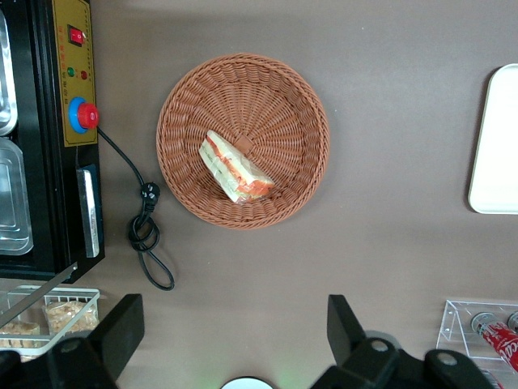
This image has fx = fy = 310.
the basket how wide
In inches, please.
The real width of the basket is roughly 11.4 in.

Where along the depth axis is the basket, counting from the camera in inches?
The depth of the basket is 21.5 in.

Checking: how far is the sandwich from my camera right now in inches?
The camera sees the sandwich at a depth of 19.3 in.

